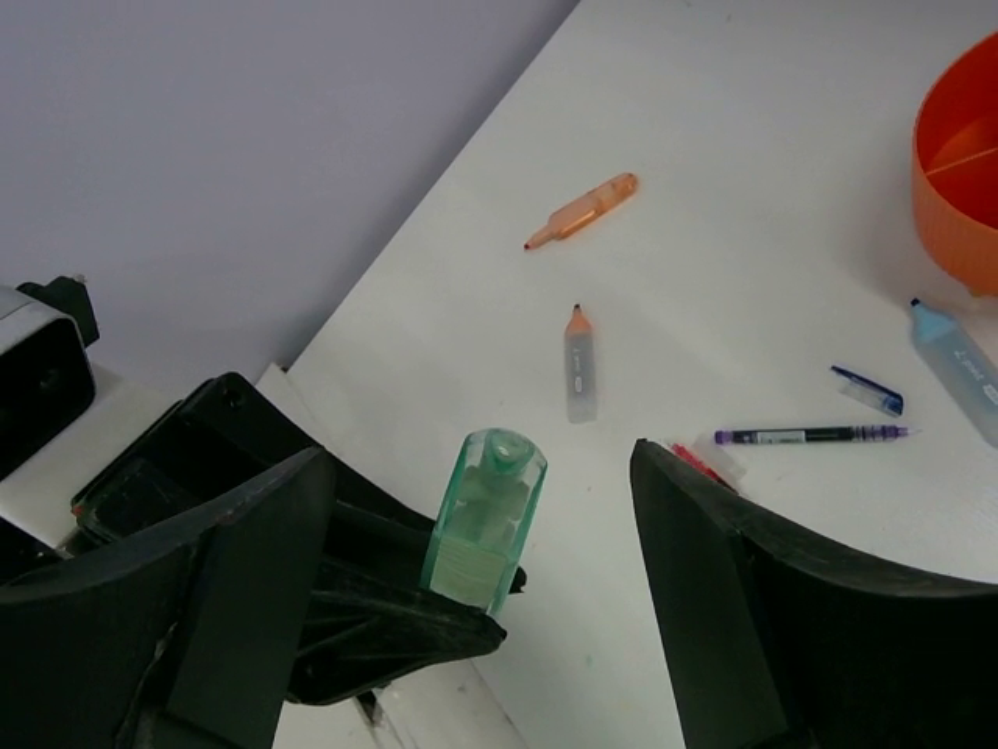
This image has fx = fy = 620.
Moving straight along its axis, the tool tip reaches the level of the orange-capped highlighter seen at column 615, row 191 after 39.4 centimetres.
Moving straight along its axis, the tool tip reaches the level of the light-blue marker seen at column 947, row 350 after 17.0 centimetres.
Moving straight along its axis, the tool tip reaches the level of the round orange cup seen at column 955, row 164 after 21.4 centimetres.
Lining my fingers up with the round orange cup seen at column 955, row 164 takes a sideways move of 24.8 centimetres right.
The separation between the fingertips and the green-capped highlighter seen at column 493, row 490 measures 1.5 centimetres.
